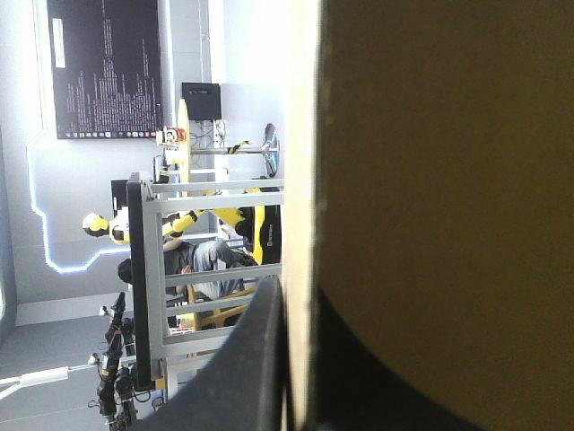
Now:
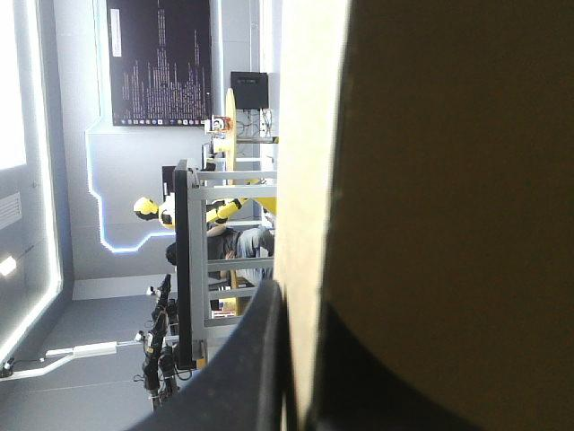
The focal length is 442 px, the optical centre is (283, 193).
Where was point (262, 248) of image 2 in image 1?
[219, 260]
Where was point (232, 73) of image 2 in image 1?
[183, 83]
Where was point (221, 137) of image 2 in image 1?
[174, 149]
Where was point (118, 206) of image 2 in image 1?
[65, 223]
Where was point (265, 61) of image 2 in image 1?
[216, 72]
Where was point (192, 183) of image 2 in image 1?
[146, 196]
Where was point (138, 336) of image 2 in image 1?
[92, 359]
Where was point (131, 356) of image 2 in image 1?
[83, 382]
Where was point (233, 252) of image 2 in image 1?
[189, 266]
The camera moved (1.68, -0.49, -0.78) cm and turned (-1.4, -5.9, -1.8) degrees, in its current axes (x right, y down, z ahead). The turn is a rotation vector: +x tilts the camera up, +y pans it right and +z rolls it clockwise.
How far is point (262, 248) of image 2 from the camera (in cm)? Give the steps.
Same point in image 1: (219, 260)
Lens distortion: small
Corrected for the turn = (219, 260) rotated by (1.4, 5.9, 1.8) degrees = (263, 247)
Shift in x = 263 - 262 = 1 px, too small to triangulate
Depth: about 377.1 cm
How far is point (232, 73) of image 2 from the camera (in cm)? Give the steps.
Same point in image 1: (183, 83)
Lens distortion: small
Corrected for the turn = (183, 83) rotated by (1.4, 5.9, 1.8) degrees = (233, 71)
Shift in y = 71 - 73 = -2 px, too small to triangulate
Depth: about 572.9 cm
